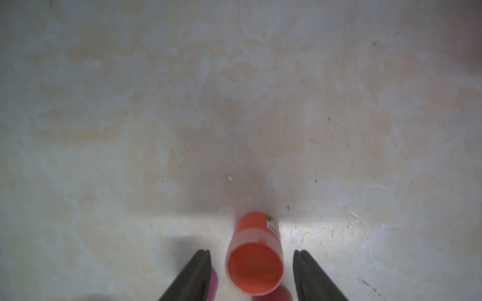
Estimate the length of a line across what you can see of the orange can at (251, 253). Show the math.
Actual span ≈ 2.9 cm
Edge pixels: (227, 253), (282, 253)
Span in pixels = 282 - 227 = 55 px
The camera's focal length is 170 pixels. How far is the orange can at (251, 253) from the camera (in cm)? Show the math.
Distance = focal length × actual span / span in pixels = 170 × 2.9 / 55 = 9.0 cm
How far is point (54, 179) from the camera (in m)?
0.124
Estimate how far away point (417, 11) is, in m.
0.087
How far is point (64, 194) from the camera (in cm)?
12.5
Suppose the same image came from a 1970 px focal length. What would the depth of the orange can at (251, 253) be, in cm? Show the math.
Distance = focal length × actual span / span in pixels = 1970 × 2.9 / 55 = 103.9 cm
